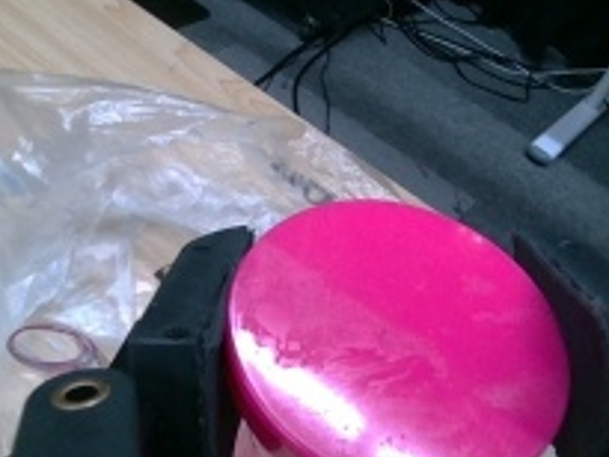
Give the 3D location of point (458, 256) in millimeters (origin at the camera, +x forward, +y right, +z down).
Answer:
(86, 21, 4)

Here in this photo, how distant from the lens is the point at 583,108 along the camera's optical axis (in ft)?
5.834

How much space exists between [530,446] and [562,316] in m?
0.019

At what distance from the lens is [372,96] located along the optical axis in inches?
65.01

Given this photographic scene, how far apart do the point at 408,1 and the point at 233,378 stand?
2067 millimetres

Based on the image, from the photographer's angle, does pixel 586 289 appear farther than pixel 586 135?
No

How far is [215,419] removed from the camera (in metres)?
0.074

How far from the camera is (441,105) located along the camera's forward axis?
5.569ft

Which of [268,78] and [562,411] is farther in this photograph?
[268,78]

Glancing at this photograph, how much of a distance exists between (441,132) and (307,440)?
1608 mm

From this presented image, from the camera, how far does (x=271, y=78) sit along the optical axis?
1.596 m

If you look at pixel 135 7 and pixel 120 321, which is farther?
pixel 135 7

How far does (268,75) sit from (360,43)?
0.355m

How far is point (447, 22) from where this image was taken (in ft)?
6.596

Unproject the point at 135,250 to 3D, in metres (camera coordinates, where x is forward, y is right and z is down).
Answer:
(0.359, -0.093, 0.012)

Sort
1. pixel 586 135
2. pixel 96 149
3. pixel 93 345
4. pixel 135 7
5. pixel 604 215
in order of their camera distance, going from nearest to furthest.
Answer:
pixel 96 149 → pixel 93 345 → pixel 135 7 → pixel 604 215 → pixel 586 135

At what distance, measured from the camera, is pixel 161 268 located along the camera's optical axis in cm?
35.6

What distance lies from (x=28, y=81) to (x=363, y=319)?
225 mm

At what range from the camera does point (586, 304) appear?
75mm

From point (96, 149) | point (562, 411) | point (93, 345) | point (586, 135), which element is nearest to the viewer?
point (562, 411)

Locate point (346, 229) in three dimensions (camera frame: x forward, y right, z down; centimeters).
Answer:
(8.7, 0.6, 0.0)

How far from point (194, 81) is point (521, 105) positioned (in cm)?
149.8

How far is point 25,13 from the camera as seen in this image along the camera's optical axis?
1.581 ft
